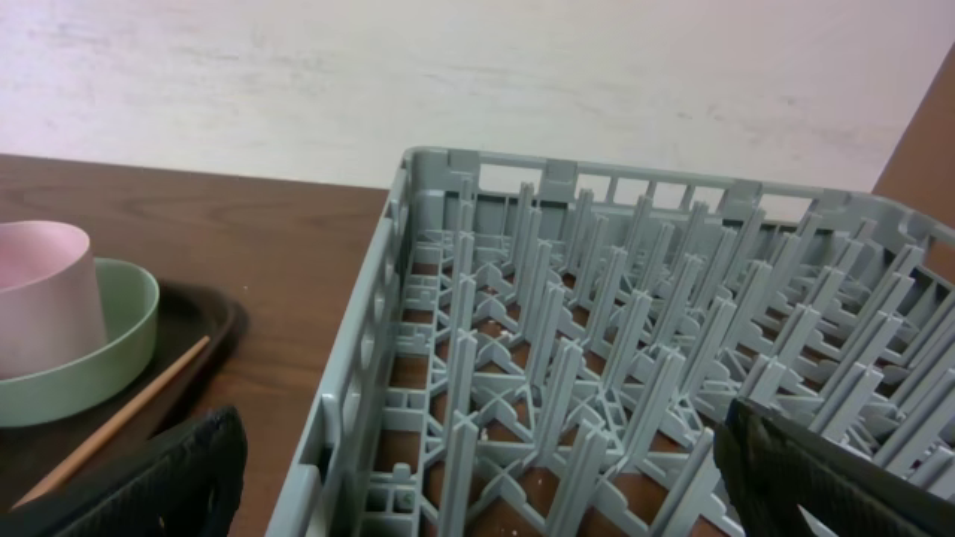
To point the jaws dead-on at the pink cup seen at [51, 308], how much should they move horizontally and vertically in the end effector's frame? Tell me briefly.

It's 22cm left and 5cm down.

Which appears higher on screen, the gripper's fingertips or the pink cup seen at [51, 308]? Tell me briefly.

The pink cup seen at [51, 308] is higher in the frame.

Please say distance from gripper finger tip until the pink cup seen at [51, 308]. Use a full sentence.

The straight-line distance between the gripper tips and the pink cup seen at [51, 308] is 27cm.

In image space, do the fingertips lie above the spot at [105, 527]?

Yes.

